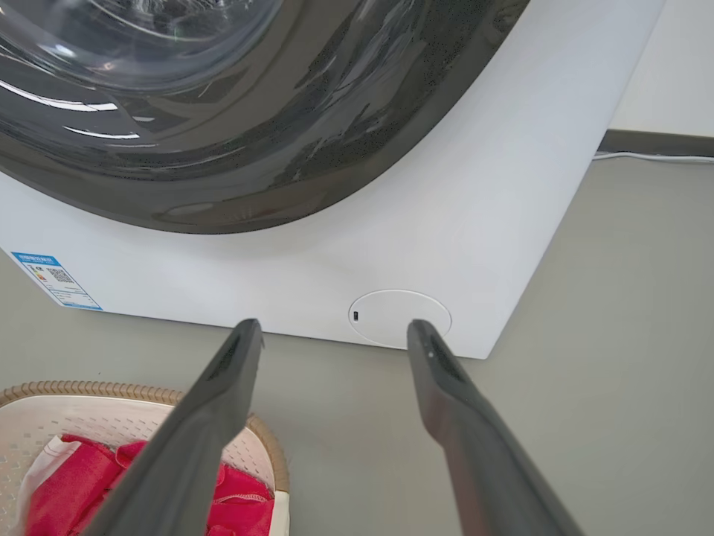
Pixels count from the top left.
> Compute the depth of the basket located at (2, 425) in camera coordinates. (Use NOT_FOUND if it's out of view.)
267 mm
